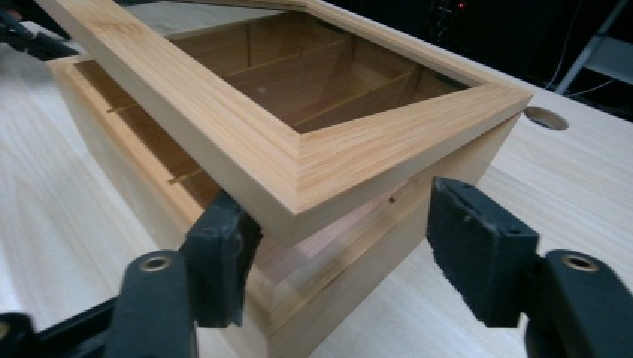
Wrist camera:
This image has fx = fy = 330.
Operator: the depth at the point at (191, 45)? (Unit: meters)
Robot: 0.256 meters.
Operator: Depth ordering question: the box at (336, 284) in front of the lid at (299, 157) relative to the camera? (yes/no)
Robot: No.
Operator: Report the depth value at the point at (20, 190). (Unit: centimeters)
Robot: 22.3 centimeters.
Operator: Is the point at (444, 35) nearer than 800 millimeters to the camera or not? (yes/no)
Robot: No.
